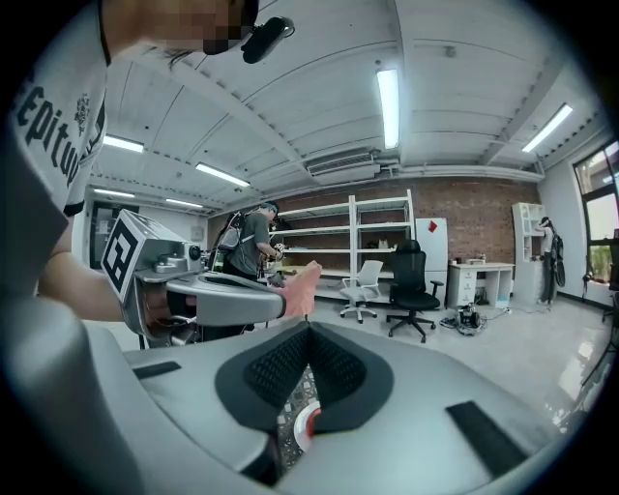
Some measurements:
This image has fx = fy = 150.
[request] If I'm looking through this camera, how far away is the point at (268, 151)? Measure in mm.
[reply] Close to 2107 millimetres.
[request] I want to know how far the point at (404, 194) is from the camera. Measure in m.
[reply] Roughly 2.366 metres.
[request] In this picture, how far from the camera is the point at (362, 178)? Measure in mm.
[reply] The depth is 2583 millimetres.
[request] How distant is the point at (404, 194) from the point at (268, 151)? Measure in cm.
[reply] ~255.2 centimetres
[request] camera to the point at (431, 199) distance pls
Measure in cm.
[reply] The camera is 213.5 centimetres from the point at (431, 199).
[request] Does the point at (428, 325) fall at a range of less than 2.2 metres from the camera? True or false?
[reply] true
